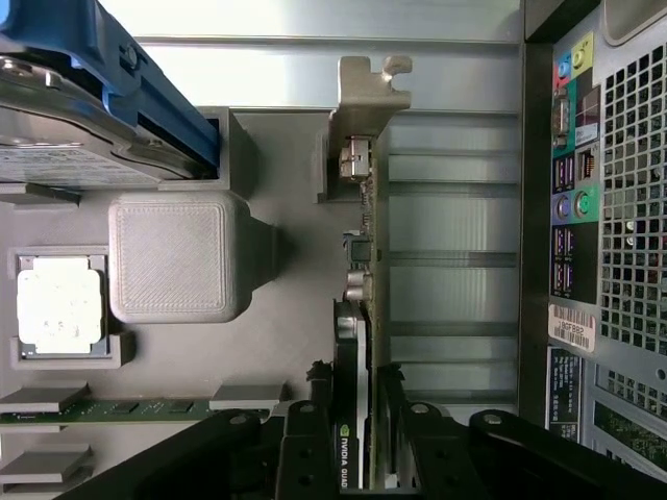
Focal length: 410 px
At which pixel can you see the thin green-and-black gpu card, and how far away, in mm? (x=360, y=333), 146mm
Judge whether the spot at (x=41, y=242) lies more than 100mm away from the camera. Yes
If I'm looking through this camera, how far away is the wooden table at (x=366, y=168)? I can't answer that: there isn't a wooden table in the photo.
